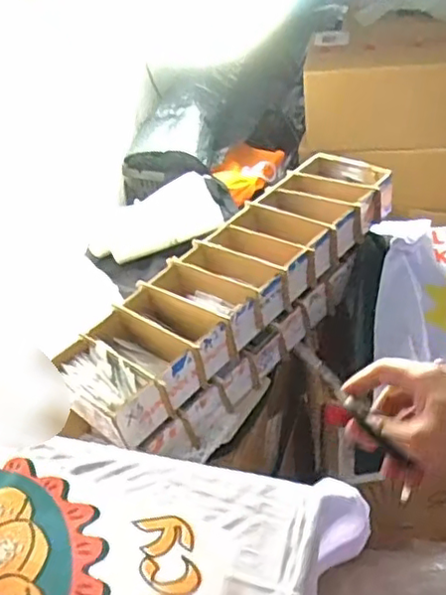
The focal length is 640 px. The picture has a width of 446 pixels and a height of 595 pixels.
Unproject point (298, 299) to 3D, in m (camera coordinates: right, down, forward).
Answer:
(0.116, 0.003, 0.978)

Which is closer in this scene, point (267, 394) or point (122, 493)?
point (122, 493)

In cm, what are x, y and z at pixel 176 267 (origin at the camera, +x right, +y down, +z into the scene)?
(-7.0, -4.5, 95.8)

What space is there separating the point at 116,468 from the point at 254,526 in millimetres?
139

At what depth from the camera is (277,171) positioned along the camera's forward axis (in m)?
1.650

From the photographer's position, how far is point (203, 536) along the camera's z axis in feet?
1.670

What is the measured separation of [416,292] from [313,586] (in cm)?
58.8

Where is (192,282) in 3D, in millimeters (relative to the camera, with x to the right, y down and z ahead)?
(-46, -22, 954)

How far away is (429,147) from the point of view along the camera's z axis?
66.58 inches

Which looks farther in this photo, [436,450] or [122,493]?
[122,493]

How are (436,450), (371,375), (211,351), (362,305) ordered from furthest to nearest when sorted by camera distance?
(362,305), (211,351), (371,375), (436,450)

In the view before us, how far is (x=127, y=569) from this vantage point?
47.2cm

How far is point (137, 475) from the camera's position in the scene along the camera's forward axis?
22.39 inches

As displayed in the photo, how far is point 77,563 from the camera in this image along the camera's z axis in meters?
0.471

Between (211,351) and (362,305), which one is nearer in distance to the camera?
(211,351)

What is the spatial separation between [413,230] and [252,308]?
397mm

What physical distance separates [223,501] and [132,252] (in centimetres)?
94.1

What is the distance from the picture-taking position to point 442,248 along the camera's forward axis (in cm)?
111.7

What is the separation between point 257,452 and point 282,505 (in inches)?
17.29

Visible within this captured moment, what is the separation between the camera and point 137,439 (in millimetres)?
807

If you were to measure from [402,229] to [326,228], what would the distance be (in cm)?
20.8

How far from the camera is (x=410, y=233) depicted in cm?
111.4

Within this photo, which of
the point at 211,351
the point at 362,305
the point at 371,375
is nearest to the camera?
the point at 371,375
